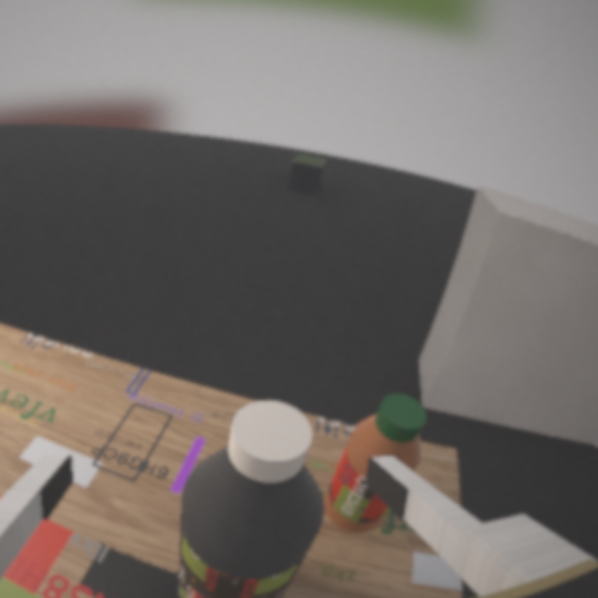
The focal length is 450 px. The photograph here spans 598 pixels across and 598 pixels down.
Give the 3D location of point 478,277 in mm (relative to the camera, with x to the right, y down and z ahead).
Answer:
(497, -60, 1171)

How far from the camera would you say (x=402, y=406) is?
10.58 inches

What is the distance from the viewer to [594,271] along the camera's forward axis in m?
1.09

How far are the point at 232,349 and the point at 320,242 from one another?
1.08 metres

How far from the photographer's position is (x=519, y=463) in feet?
4.12

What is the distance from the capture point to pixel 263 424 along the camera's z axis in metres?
0.16

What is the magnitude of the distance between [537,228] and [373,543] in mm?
1039

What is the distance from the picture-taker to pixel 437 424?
4.442ft

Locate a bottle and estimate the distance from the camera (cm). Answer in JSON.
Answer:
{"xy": [248, 521], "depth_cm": 15.7}

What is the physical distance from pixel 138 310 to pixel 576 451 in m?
1.70

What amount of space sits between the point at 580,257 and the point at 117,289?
163.4 cm

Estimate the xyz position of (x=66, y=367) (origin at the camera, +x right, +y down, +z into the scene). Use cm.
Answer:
(-22.0, 6.6, 38.1)

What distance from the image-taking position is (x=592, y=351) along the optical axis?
120.8 centimetres

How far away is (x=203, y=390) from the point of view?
0.40 meters

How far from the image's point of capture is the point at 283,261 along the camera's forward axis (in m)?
2.14
